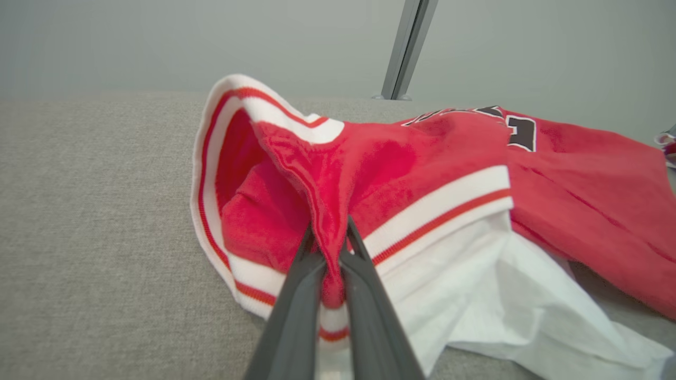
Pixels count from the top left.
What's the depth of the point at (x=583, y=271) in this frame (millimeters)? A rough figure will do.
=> 152 millimetres
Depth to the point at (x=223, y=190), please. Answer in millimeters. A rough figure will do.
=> 126 millimetres
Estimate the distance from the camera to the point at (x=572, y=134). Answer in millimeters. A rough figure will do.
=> 225 millimetres
